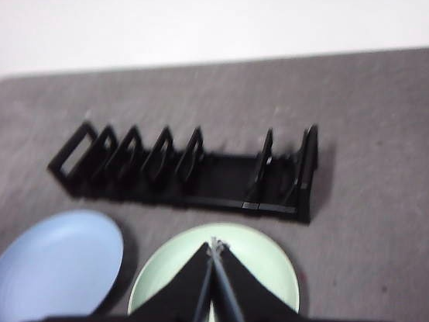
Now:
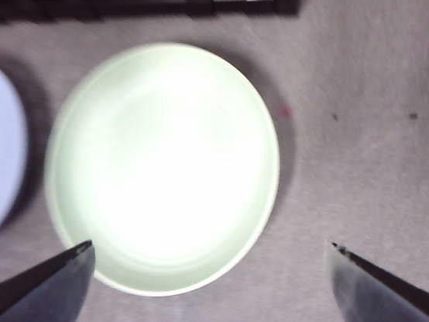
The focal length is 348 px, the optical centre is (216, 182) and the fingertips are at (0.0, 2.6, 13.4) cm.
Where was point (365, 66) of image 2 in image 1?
[351, 256]
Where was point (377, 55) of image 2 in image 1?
[358, 252]
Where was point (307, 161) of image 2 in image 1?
[317, 309]
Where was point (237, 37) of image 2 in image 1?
[272, 230]
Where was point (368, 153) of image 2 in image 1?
[358, 309]
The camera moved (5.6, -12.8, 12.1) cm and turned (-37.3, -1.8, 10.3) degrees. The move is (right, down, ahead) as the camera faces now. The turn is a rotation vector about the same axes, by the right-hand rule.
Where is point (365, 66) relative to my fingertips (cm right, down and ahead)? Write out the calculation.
In image 1: (351, 256)
Lens distortion: small
Corrected for the turn = (351, 256) rotated by (37.3, 1.8, -10.3) degrees = (369, -14)
Parallax in y = -14 - 66 = -80 px
Pixels from centre = -14 - 182 = -196 px
Depth = (focal length * move down - pixels from centre * move ahead) / parallax = (348 * (-12.8) - (-196) * 12.1) / (-80) = (-4454.4 - (-2371.6)) / (-80) = -2082.8 / (-80) = 26.0 cm
Right of the camera = (x - centre x) * depth / focal length = (365 - 216) * 26.0 / 348 = 11.1 cm
Down from the camera = (y - centre y) * depth / focal length = (66 - 182) * 26.0 / 348 = -8.7 cm
From the fingertips = (right, down, depth) - fingertips = (11.1, -8.7, 26.0) - (0.0, 2.6, 13.4) = (11.1, -11.3, 12.6) cm
Between the fingers? no
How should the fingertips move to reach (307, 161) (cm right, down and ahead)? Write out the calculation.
In image 1: (317, 309)
Lens distortion: small
Corrected for the turn = (317, 309) rotated by (37.3, 1.8, -10.3) degrees = (329, 53)
Parallax in y = 53 - 161 = -108 px
Pixels from centre = 53 - 182 = -129 px
Depth = (focal length * move down - pixels from centre * move ahead) / parallax = (348 * (-12.8) - (-129) * 12.1) / (-108) = (-4454.4 - (-1560.9)) / (-108) = -2893.5 / (-108) = 26.8 cm
Right of the camera = (x - centre x) * depth / focal length = (307 - 216) * 26.8 / 348 = 7.0 cm
Down from the camera = (y - centre y) * depth / focal length = (161 - 182) * 26.8 / 348 = -1.6 cm
From the fingertips = (right, down, depth) - fingertips = (7.0, -1.6, 26.8) - (0.0, 2.6, 13.4) = (7.0, -4.2, 13.4) cm
Between the fingers? no
